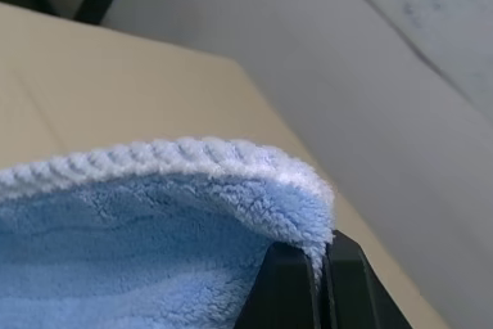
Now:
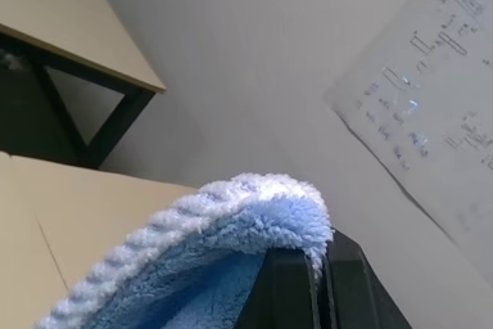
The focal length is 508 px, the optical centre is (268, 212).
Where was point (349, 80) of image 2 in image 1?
out of view
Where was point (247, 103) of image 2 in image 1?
out of view
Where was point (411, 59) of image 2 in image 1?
out of view
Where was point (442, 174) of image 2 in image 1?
[458, 28]
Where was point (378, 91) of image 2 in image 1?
out of view
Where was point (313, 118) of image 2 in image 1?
out of view
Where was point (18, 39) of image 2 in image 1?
out of view
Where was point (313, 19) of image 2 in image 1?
out of view
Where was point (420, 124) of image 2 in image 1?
out of view
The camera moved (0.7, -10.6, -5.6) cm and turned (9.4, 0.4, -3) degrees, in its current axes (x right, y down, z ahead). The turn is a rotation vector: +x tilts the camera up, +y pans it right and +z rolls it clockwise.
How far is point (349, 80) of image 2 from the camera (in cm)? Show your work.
Match in image 1: out of view, so can't triangulate
Depth ≈ 138.4 cm
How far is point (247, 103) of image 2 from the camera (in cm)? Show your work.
Match in image 1: out of view, so can't triangulate
Depth ≈ 156.8 cm
